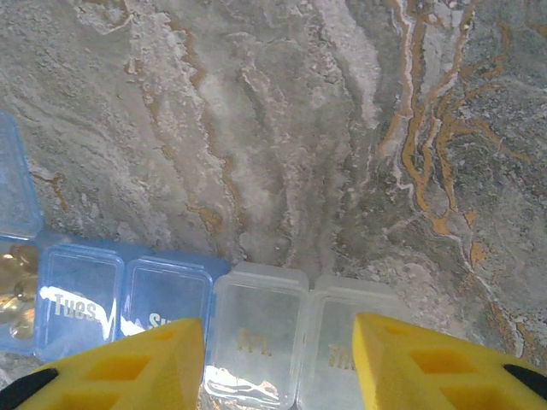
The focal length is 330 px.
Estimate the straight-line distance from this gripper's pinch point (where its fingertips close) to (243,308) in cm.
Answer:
1.2

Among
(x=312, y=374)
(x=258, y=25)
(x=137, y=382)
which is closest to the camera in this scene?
(x=137, y=382)

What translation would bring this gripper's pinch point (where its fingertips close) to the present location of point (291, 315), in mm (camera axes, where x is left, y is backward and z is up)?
(-4, -2, 4)

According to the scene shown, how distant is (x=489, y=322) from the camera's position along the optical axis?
11.3cm

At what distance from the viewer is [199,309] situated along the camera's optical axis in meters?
0.101

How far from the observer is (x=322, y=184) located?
11.6 centimetres

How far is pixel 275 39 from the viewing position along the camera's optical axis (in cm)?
11.4

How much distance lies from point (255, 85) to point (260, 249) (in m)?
0.058

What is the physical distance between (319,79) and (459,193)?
0.061 meters

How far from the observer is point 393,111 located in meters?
0.111

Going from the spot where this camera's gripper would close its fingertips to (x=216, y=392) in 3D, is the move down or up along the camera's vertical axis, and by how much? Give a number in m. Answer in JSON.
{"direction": "down", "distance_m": 0.021}

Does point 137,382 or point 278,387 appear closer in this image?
point 137,382

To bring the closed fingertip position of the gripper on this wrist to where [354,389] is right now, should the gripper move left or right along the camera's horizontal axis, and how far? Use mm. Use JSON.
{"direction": "right", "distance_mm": 21}

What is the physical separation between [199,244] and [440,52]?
10.5 centimetres

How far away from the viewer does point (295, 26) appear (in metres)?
0.113

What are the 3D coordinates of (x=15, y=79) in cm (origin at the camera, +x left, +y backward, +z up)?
(9.9, -12.6, 4.8)

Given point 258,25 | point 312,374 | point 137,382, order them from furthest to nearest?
1. point 258,25
2. point 312,374
3. point 137,382

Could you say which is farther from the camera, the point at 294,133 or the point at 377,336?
the point at 294,133

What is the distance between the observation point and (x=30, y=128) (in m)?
0.127

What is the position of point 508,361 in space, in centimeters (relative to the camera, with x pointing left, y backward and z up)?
(-4.5, -6.4, -3.0)

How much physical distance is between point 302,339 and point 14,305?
105 millimetres

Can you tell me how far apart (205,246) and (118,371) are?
0.056 m

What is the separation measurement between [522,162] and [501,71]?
0.100 feet

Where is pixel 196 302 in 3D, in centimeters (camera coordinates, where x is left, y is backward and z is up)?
(2.4, -10.1, -3.0)

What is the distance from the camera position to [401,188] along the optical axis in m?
0.113

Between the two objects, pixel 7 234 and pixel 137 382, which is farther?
pixel 7 234

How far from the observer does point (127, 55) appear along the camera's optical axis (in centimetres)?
12.0
